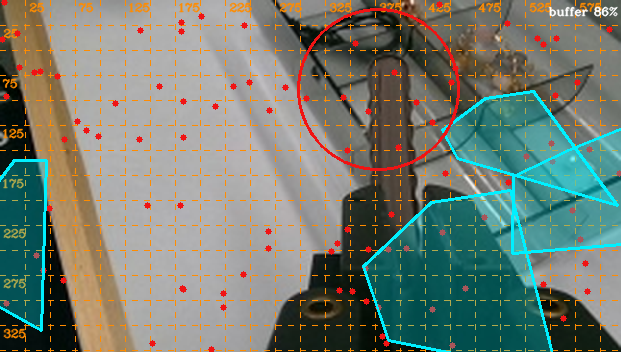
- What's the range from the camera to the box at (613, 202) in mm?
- It's about 161 mm away.
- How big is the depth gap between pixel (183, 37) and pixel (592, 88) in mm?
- By about 58 mm.
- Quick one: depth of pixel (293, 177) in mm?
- About 210 mm from the camera.
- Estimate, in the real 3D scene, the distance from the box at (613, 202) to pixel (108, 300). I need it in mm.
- That's roughly 180 mm.
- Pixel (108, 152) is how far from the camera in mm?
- 223 mm, roughly.
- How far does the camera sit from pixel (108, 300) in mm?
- I'd say 183 mm.
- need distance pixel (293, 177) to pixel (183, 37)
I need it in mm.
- Somewhere around 112 mm.
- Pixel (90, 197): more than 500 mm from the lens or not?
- No.
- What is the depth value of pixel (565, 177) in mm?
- 201 mm, roughly.
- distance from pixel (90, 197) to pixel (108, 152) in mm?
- Approximately 23 mm.
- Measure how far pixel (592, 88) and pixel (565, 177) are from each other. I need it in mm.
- I'd say 46 mm.
